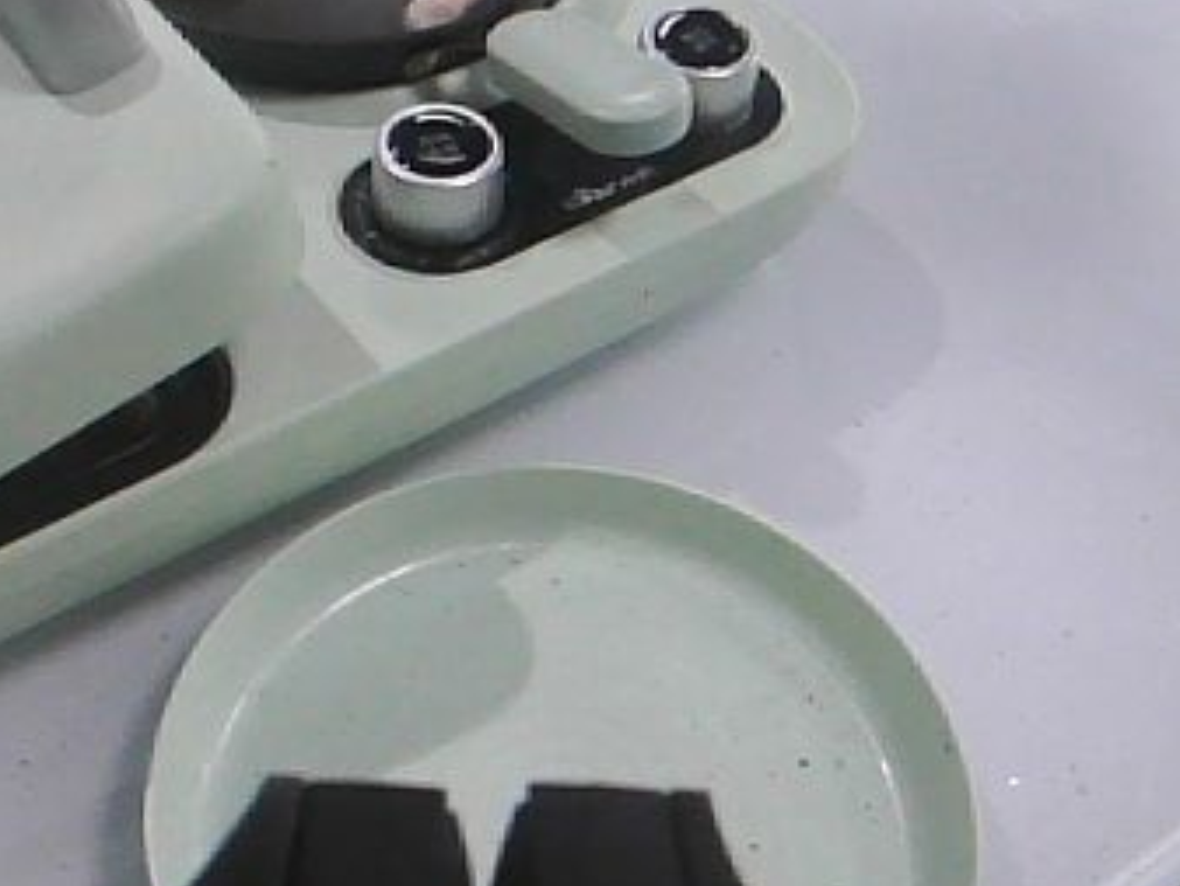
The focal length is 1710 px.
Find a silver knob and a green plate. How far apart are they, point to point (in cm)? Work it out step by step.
Silver knob: at (435, 173), depth: about 42.9 cm
Green plate: at (481, 632), depth: about 42.5 cm
Offset in the image plane: about 11.5 cm
Depth offset = 42.9 - 42.5 = 0.4 cm
Straight-line distance = sqrt(offset in the image plane^2 + depth offset^2) = sqrt(11.5^2 + 0.4^2) = 11.5 cm
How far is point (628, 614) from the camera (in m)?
0.430
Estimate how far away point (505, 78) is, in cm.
43.3
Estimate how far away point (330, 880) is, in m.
0.101
